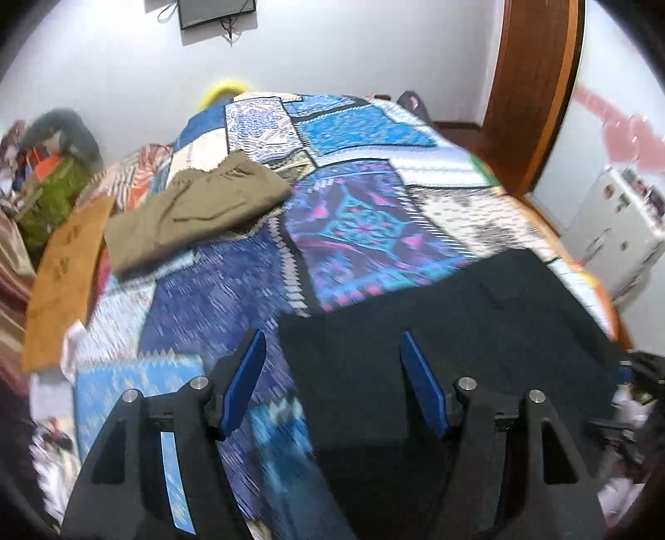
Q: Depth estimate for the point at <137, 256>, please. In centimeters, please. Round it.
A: 29 centimeters
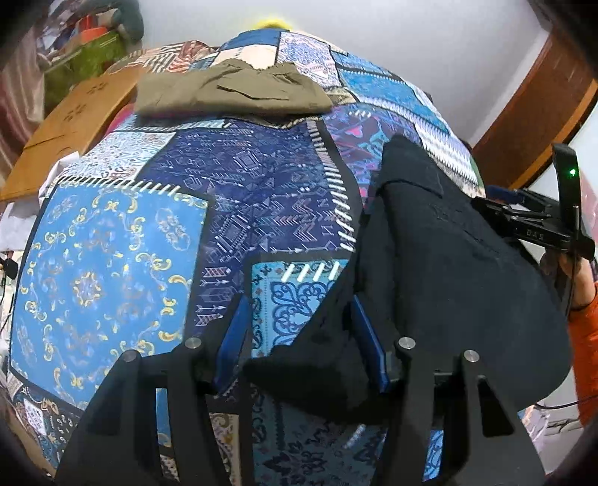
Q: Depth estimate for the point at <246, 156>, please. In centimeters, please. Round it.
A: 25 centimeters
